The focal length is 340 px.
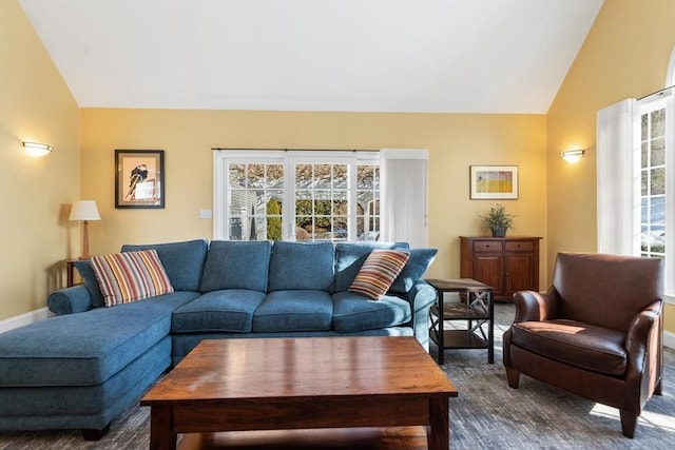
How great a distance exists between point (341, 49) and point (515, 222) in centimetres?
327

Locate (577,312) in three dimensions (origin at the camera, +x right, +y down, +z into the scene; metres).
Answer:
(1.67, 0.61, 2.40)

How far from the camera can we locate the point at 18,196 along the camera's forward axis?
11.6 feet

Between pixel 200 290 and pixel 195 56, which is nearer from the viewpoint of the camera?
pixel 200 290

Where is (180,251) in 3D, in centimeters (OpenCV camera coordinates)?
(-145, 24, 317)

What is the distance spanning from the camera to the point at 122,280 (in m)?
2.70

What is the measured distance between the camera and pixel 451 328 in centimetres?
352

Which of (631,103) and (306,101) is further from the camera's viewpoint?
(306,101)

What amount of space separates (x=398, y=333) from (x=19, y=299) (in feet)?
12.7

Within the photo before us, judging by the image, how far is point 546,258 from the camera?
4816mm

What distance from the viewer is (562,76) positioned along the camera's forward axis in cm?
439

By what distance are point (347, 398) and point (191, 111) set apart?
4340 mm

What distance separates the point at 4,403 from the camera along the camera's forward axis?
5.53 feet

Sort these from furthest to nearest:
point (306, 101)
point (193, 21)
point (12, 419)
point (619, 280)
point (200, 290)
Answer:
point (306, 101)
point (193, 21)
point (200, 290)
point (619, 280)
point (12, 419)

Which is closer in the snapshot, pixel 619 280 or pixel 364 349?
pixel 364 349

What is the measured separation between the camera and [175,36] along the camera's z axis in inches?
150

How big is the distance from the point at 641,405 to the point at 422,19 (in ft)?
12.3

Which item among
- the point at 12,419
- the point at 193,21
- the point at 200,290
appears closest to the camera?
the point at 12,419

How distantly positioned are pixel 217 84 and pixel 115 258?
2536mm

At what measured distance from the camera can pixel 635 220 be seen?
11.2 feet

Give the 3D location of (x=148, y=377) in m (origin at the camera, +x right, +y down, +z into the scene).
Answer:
(-1.18, 0.95, 2.14)

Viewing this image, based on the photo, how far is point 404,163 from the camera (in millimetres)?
4660

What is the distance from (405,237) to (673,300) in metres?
2.65
